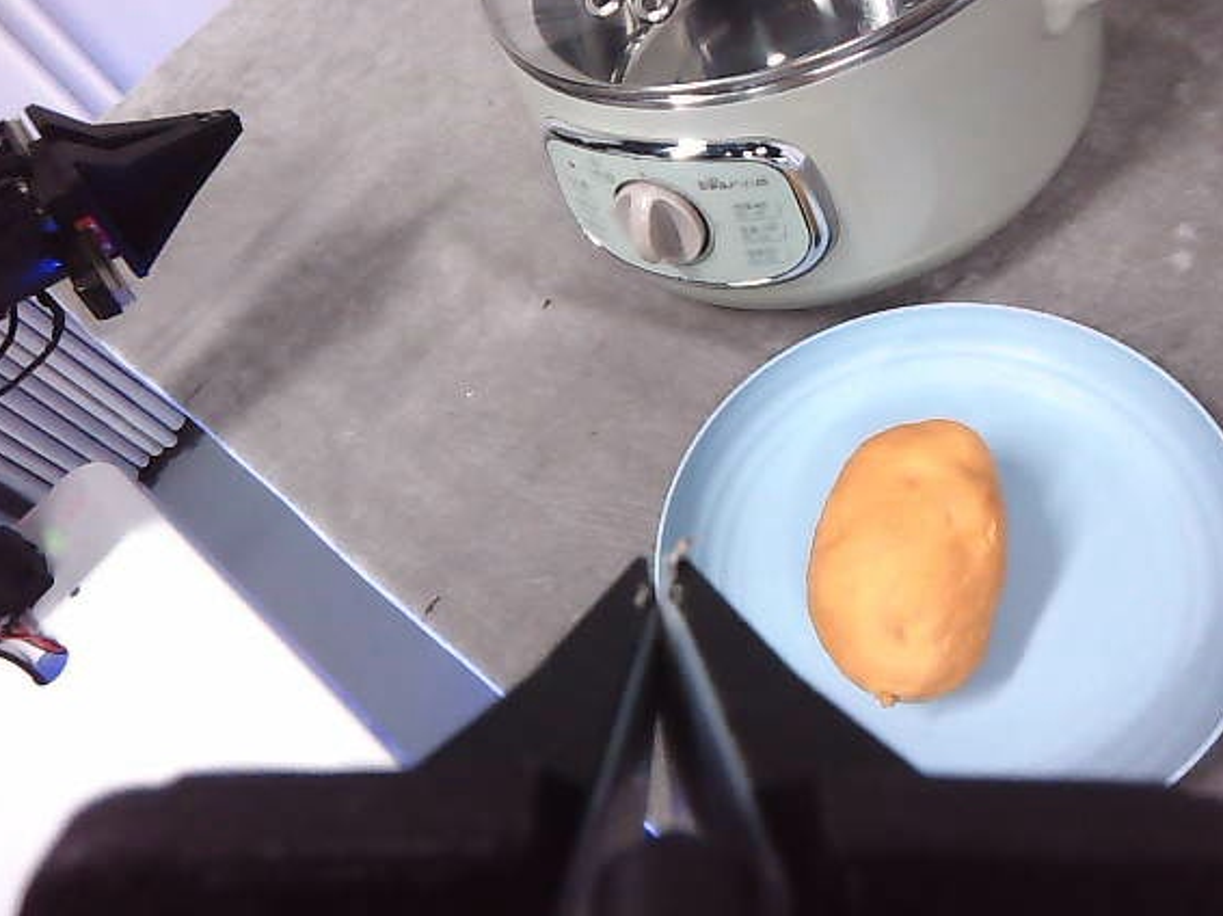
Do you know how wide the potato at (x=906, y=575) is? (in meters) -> Around 0.059 meters across.
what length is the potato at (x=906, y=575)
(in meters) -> My estimate is 0.088 meters.
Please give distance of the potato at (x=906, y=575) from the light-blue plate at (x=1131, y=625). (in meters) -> Somewhere around 0.085 meters.
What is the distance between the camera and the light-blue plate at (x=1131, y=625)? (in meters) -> It's 0.320 meters away.
